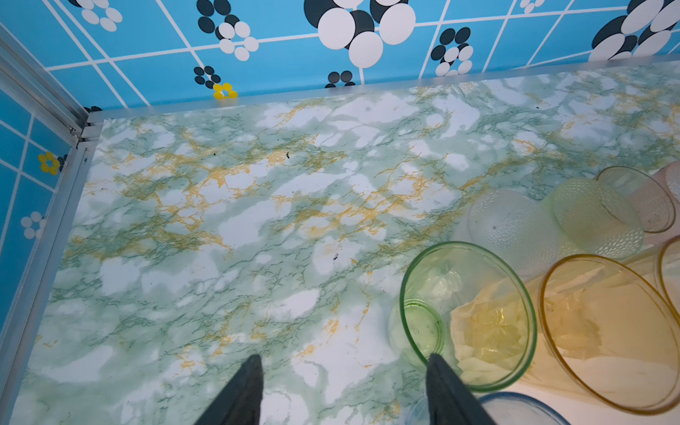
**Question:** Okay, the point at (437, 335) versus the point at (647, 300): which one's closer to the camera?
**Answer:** point at (647, 300)

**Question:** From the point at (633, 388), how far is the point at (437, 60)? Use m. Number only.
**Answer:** 0.467

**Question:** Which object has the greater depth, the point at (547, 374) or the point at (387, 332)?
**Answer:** point at (387, 332)

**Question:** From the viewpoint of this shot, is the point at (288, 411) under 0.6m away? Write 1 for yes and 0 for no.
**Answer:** 1

